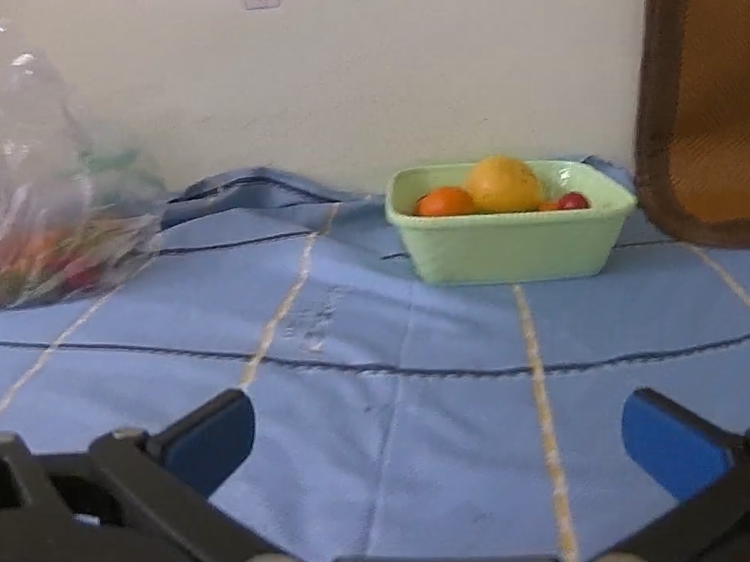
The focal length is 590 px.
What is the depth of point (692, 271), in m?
0.402
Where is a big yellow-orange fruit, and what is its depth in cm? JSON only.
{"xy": [499, 184], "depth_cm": 46.6}
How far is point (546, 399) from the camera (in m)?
0.281
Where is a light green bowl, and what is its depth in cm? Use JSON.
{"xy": [534, 245], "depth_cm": 38.2}
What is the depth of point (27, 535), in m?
0.053
